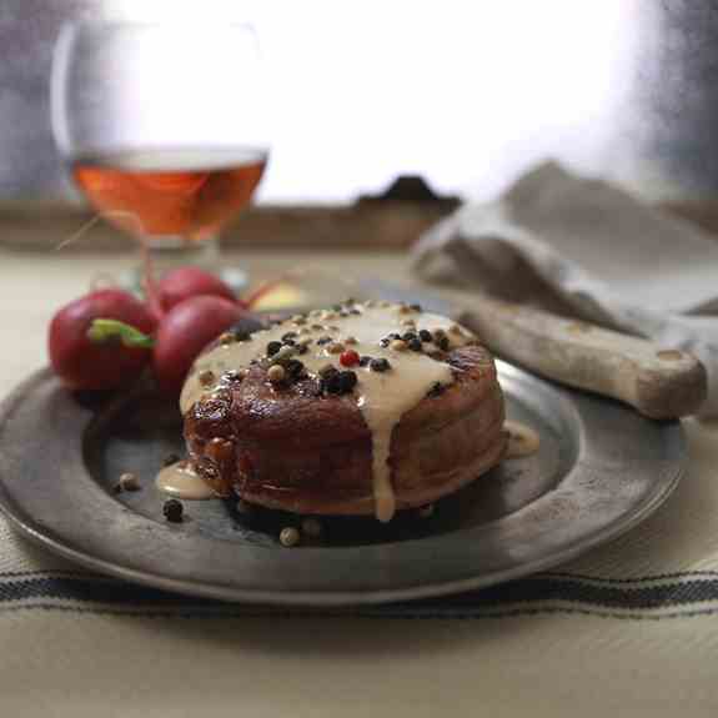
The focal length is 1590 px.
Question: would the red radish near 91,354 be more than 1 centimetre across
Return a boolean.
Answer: True

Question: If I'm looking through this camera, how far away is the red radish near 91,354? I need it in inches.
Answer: 19.7 inches.

